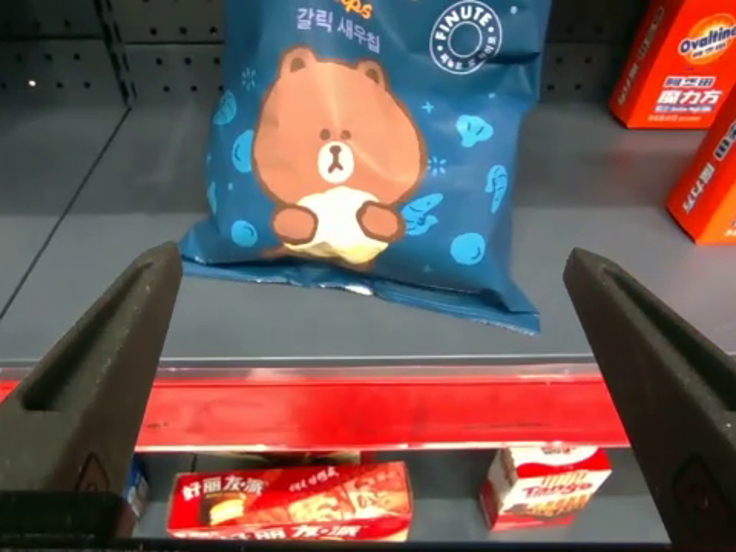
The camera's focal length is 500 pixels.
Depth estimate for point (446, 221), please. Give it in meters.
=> I'd estimate 0.226 m.
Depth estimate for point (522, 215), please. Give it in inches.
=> I'd say 12.5 in.
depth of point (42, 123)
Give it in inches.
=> About 14.9 in from the camera.
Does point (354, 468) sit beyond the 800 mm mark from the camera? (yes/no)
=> no
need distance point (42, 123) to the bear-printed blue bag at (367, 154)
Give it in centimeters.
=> Just about 31.0 cm.
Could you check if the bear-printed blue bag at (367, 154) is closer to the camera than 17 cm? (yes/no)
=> no
